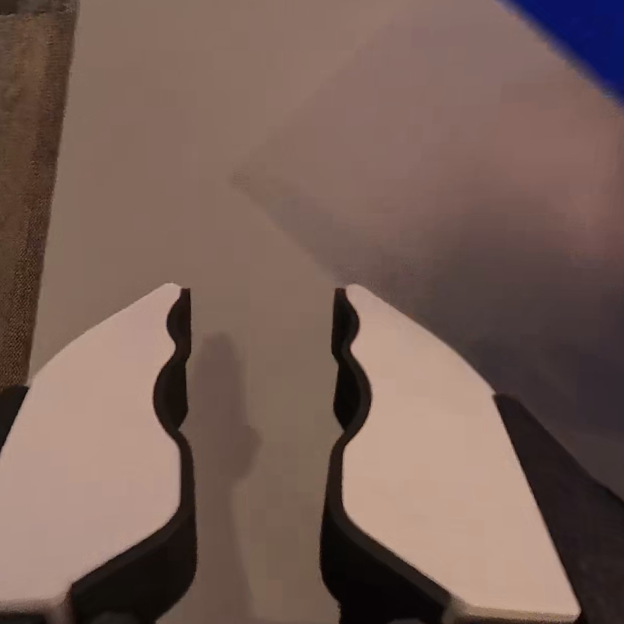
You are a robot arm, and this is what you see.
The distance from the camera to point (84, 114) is 40.9 centimeters.
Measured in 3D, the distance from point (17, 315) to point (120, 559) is 122.0 centimeters.
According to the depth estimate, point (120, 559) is 6.4 centimeters from the camera.
